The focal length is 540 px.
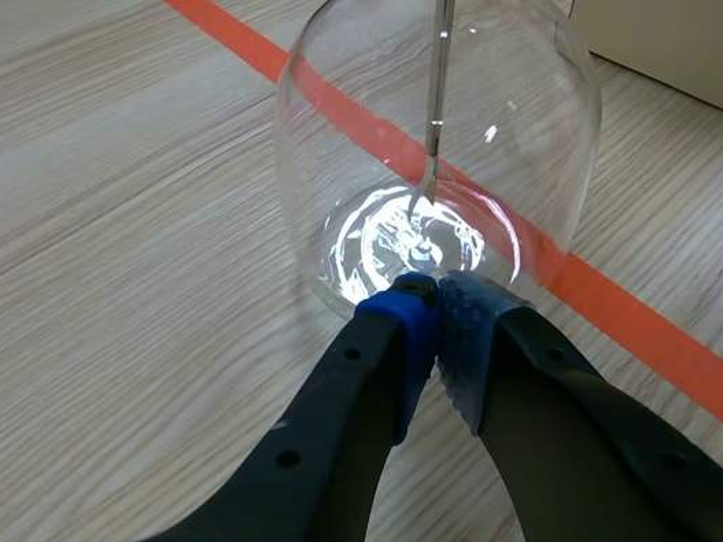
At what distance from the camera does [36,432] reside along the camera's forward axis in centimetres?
16.9

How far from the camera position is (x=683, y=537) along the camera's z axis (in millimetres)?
54

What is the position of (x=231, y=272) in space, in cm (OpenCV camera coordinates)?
(-4.7, 0.1, 20.0)

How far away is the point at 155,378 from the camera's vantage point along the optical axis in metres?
0.178

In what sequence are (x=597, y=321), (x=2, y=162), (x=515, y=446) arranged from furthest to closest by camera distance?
(x=2, y=162) → (x=597, y=321) → (x=515, y=446)

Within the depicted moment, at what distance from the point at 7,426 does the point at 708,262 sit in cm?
24.2

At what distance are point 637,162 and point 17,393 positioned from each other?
0.807 ft

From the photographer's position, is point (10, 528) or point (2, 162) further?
point (2, 162)

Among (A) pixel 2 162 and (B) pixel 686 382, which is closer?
(B) pixel 686 382

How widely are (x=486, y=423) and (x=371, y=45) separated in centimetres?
8.5

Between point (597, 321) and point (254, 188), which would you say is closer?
point (597, 321)

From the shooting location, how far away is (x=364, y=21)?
0.120m

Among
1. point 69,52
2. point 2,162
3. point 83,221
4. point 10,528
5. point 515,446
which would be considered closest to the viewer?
point 515,446

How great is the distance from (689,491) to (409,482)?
10.3 cm

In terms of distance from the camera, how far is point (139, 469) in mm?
160

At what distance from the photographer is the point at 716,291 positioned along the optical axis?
18.2cm

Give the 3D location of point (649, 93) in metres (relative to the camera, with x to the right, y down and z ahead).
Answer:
(0.137, -0.084, 0.247)

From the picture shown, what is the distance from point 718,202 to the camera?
205 mm

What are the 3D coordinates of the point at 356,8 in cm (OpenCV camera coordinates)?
(-0.1, -5.9, 12.1)

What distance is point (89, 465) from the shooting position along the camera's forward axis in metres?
0.162

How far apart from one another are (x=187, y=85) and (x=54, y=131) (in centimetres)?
6.3

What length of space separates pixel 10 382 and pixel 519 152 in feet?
0.568

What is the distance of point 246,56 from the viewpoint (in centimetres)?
28.1
